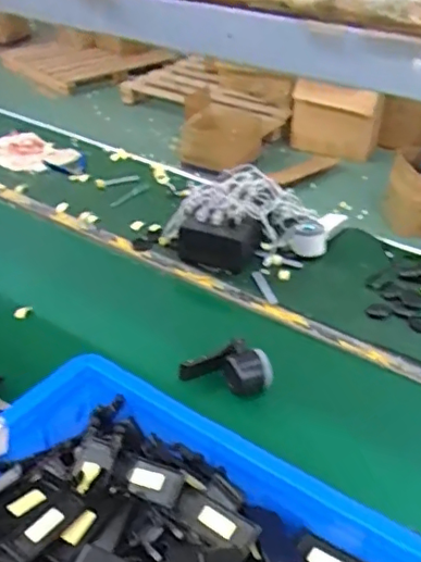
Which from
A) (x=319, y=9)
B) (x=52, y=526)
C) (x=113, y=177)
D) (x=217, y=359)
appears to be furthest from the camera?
(x=113, y=177)

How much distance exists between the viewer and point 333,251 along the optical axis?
121.7 centimetres

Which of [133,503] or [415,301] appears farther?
[415,301]

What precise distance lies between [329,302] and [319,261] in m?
0.12

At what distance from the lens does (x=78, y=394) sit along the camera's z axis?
2.448ft

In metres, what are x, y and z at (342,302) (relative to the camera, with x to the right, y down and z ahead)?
(0.235, 0.039, 1.085)

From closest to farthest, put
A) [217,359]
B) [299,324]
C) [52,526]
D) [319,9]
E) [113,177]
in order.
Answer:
[319,9] → [52,526] → [217,359] → [299,324] → [113,177]

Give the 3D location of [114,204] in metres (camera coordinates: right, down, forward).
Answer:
(-0.221, -0.175, 1.395)

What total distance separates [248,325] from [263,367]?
20.9 cm

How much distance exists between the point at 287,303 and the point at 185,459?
497 mm

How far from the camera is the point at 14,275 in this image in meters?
1.60

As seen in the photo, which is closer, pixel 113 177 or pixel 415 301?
pixel 415 301

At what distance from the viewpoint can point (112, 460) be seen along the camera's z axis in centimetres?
65.4

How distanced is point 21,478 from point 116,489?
0.336 feet

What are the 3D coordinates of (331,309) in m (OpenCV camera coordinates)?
(0.216, 0.051, 1.082)

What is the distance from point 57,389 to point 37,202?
0.78m

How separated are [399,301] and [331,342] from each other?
0.510 feet

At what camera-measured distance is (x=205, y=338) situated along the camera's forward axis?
1.21m

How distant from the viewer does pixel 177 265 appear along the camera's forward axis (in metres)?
1.19

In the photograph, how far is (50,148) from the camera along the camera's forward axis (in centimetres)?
158.5

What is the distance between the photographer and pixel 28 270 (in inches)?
61.75

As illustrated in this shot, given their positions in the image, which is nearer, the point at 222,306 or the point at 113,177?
the point at 222,306

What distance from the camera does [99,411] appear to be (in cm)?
72.1
